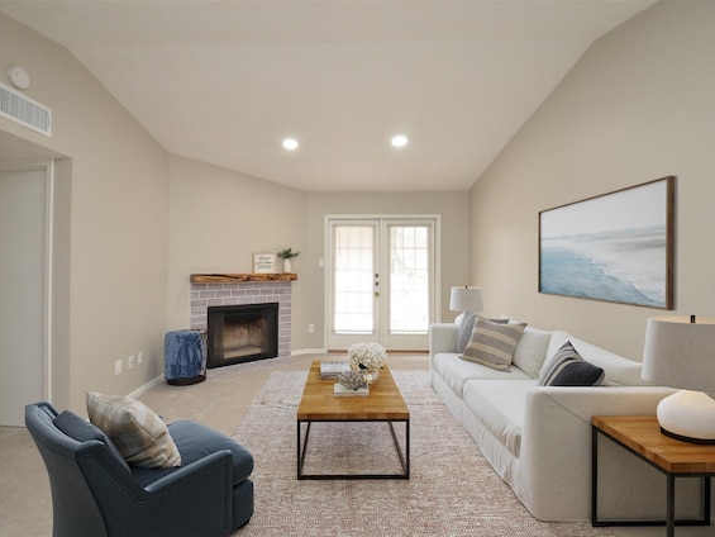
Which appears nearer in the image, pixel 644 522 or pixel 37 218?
pixel 644 522

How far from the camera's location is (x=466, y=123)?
423 centimetres

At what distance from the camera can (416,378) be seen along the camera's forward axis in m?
4.65

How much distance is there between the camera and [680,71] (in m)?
2.36

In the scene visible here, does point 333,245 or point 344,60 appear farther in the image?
point 333,245

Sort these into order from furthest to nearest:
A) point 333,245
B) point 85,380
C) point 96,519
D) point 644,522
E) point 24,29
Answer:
point 333,245, point 85,380, point 24,29, point 644,522, point 96,519

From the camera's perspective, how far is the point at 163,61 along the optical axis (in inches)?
124

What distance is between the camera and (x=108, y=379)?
137 inches

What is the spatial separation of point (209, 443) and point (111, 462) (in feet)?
2.10

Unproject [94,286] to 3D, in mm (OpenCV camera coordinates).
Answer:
(-2205, 153, 3280)

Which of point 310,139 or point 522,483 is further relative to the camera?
point 310,139

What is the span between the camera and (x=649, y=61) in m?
2.58

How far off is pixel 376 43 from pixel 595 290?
2.49 m

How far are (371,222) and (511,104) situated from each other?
8.67 feet

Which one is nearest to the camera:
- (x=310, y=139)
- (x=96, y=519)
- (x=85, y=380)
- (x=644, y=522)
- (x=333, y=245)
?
(x=96, y=519)

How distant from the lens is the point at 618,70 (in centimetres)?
286

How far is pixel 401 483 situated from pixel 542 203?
2854 millimetres

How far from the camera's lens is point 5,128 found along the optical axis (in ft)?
7.99

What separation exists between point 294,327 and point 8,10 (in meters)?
4.37

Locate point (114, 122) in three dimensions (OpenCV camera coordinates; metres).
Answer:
(-2.20, -1.32, 3.56)

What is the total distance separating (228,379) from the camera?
451 cm

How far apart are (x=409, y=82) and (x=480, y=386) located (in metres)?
2.58

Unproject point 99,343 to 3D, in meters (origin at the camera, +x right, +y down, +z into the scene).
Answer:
(-2.21, 0.64, 3.36)
